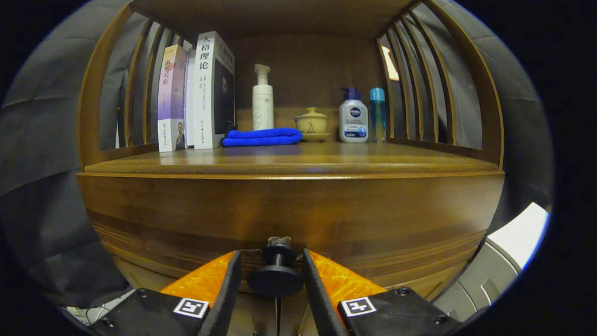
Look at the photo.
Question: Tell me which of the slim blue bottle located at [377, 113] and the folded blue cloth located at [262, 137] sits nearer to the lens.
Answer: folded blue cloth

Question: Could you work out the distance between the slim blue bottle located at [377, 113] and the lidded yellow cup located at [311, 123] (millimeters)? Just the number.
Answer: 155

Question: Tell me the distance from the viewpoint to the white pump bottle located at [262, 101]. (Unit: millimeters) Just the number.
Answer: 366

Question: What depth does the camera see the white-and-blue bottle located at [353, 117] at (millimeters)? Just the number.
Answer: 387

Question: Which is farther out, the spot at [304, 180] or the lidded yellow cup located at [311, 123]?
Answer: lidded yellow cup located at [311, 123]

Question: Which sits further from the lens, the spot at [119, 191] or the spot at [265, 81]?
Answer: spot at [265, 81]

